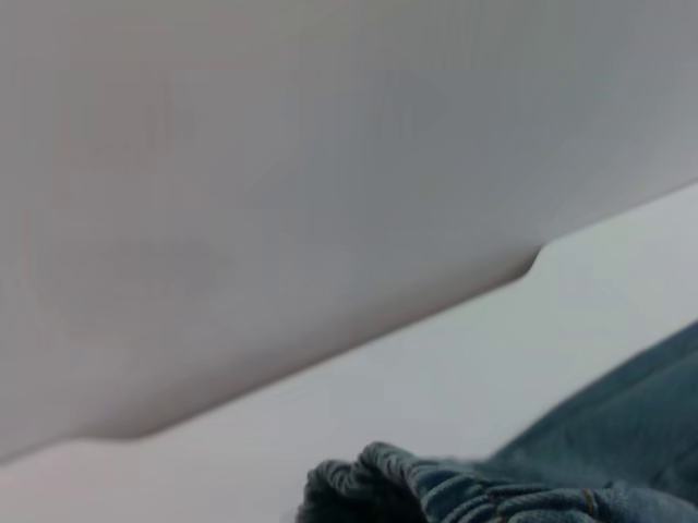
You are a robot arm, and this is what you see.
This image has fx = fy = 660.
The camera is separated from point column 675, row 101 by 51.5 cm.
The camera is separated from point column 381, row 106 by 36.8 cm.
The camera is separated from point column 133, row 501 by 37.7 cm.
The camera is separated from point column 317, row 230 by 40.2 cm.
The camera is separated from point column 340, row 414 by 41.7 cm.
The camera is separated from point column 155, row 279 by 36.1 cm.
